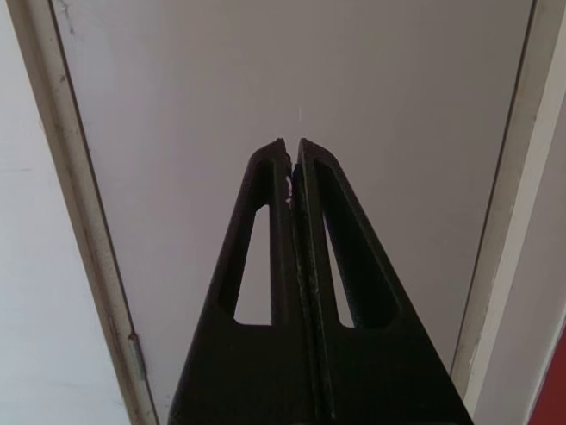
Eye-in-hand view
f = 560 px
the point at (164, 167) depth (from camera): 70 centimeters.
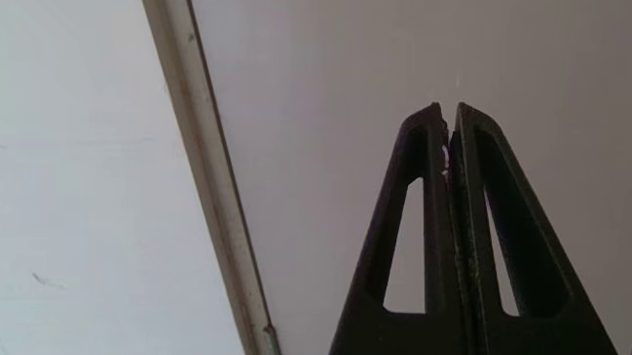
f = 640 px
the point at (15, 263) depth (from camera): 84 centimeters.
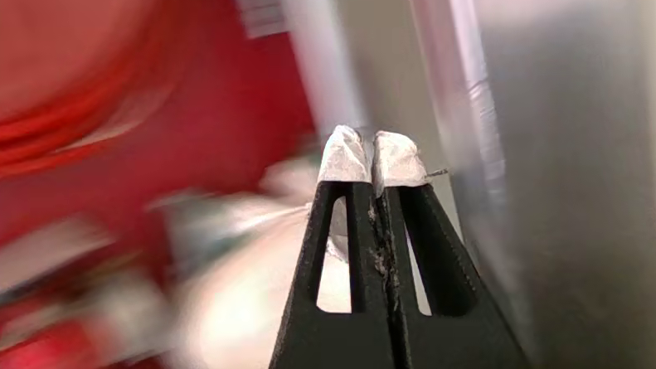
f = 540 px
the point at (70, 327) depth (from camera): 53 centimeters.
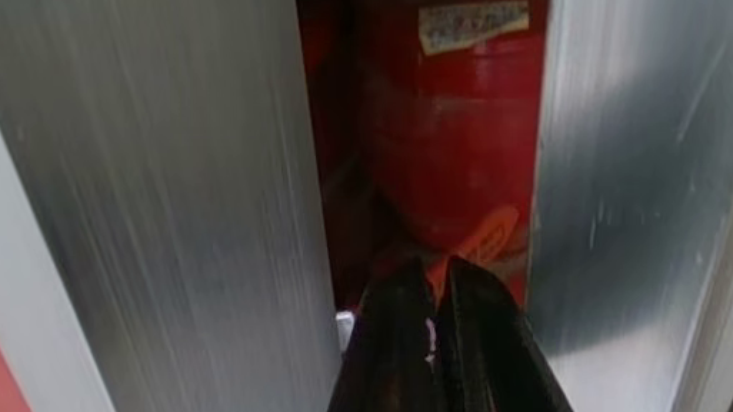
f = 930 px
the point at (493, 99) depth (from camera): 31 centimeters.
